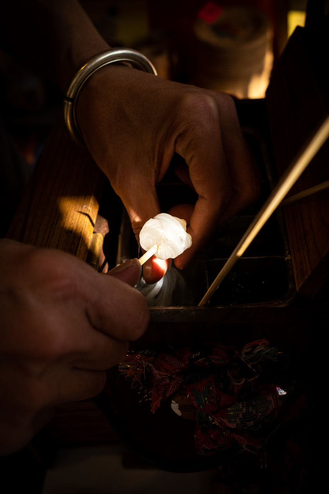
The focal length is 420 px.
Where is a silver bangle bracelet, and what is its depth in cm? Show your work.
Position in the image: (89, 71)
Edge pixels: (63, 113), (131, 49)
Apparent size = √((131 - 63)² + (113 - 49)²) = 93 px
Real size ≈ 7.0 cm
Depth = focal length · real size / apparent size = 420 · 7.0 / 93 = 31.6 cm
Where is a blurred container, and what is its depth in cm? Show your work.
Position in the image: (232, 51)
Edge pixels: (225, 8), (241, 97)
Apparent size = √((241 - 225)² + (97 - 8)²) = 90 px
Real size ≈ 15.5 cm
Depth = focal length · real size / apparent size = 420 · 15.5 / 90 = 72.3 cm
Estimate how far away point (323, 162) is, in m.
0.252
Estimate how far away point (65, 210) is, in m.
0.317
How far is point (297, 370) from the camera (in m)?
0.304
